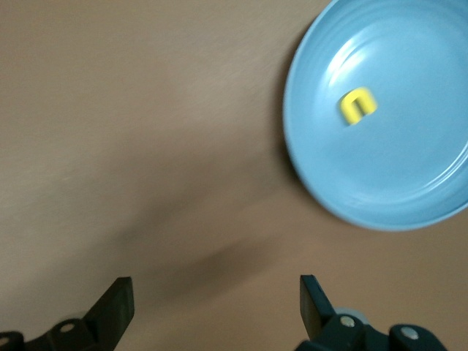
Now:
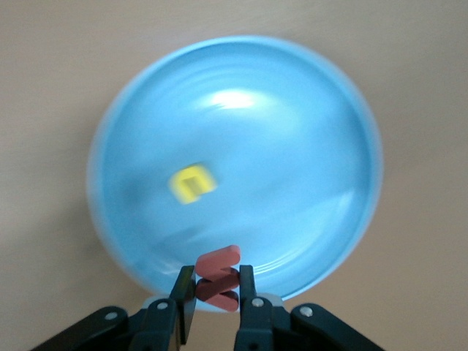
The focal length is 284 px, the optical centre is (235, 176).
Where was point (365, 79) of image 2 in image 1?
out of view
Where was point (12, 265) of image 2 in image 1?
[184, 187]
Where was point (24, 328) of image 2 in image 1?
[185, 253]
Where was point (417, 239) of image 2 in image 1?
out of view
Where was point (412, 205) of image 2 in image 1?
out of view
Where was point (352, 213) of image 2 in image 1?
out of view
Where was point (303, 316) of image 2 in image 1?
on the gripper
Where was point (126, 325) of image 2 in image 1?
on the gripper
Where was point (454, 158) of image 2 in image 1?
out of view
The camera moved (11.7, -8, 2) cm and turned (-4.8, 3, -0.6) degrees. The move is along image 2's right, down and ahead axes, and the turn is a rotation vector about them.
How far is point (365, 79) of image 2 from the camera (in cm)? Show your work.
Match in image 1: out of view, so can't triangulate
Depth by eye ~ 20.8 cm
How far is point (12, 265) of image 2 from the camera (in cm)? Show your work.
Match in image 1: (184, 187)
Lens distortion: small
Without the rotation = (184, 187) rotated by (4.8, -3, 0.6) degrees = (168, 163)
Shift in x = 168 - 12 = 156 px
Pixels from centre = 168 - 235 = -67 px
Depth = (focal length * move right - pixels from centre * move ahead) / shift = (284 * 11.7 - (-67) * 2) / 156 = (3322.8 - (-134)) / 156 = 3456.8 / 156 = 22.2 cm
